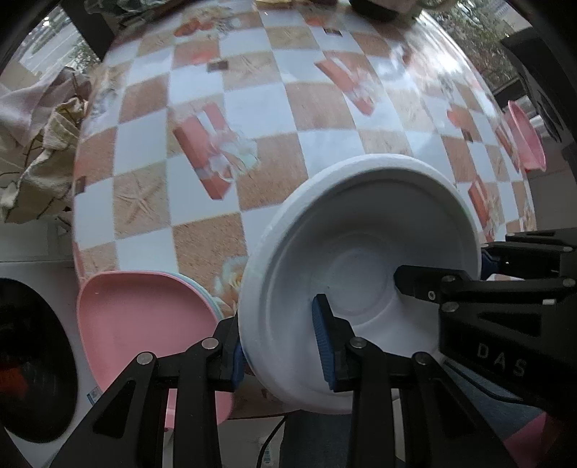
Work out how far the checkered table at pixel 252,107 is from the spot at 166,156. Report lengths in centimeters. Roughly is fine. Answer: 10 cm
How much further from the lens than the spot at 449,274 is the spot at 200,94, in centimeters? Roughly is fine. Answer: 9 cm
what is distance of the spot at 166,156 to the camera
Report lengths in centimeters. Roughly is fine. Answer: 18 cm
The checkered table at pixel 252,107 — depth, in centimeters? Roughly is fine. Answer: 19 cm
Estimate depth: the spot at 137,155. Report lengths in centimeters. Roughly is fine. Answer: 17 cm
the camera and the spot at 261,390 more than 9 cm apart? (yes/no) Answer: yes
